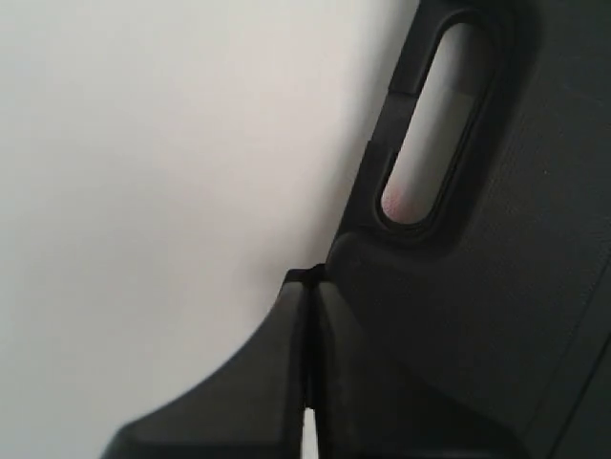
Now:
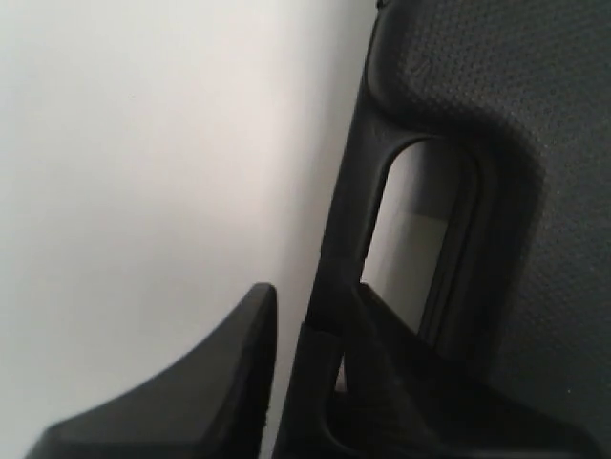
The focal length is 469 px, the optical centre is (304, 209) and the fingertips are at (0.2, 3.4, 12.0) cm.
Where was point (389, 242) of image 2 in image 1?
[431, 112]
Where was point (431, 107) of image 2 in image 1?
out of view
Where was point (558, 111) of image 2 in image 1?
out of view
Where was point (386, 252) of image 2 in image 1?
[428, 121]
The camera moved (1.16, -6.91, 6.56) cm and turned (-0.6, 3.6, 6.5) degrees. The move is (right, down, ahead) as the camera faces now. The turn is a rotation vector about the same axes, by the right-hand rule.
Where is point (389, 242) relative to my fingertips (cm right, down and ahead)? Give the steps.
Same point in image 1: (431, 112)
Lens distortion: small
Without the rotation = (431, 112) rotated by (0.6, -3.6, -6.5) degrees = (388, 96)
Parallax in y = 96 - 242 = -146 px
Pixels from centre = 96 - 209 = -113 px
Depth = (focal length · move down - pixels from centre · move ahead) / parallax = (469 · (-6.91) - (-113) · 6.56) / (-146) = (-3240.79 - (-741.28)) / (-146) = -2499.51 / (-146) = 17.1 cm
Right of the camera = (x - centre x) · depth / focal length = (389 - 304) · 17.1 / 469 = 3.1 cm
Down from the camera = (y - centre y) · depth / focal length = (242 - 209) · 17.1 / 469 = 1.2 cm
Offset = (right, down, depth) - fingertips = (3.1, 1.2, 17.1) - (0.2, 3.4, 12.0) = (2.9, -2.2, 5.1) cm
Would closing now pinch that exact spot? no
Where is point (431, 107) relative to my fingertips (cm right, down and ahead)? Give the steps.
Same point in image 1: out of view, so can't triangulate
Estimated depth ≈ 10.6 cm
Right of the camera = (x - centre x) · depth / focal length = (431 - 304) · 10.6 / 469 = 2.9 cm
Down from the camera = (y - centre y) · depth / focal length = (107 - 209) · 10.6 / 469 = -2.3 cm
Offset = (right, down, depth) - fingertips = (2.9, -2.3, 10.6) - (0.2, 3.4, 12.0) = (2.7, -5.7, -1.4) cm
Would closing now pinch that exact spot? no
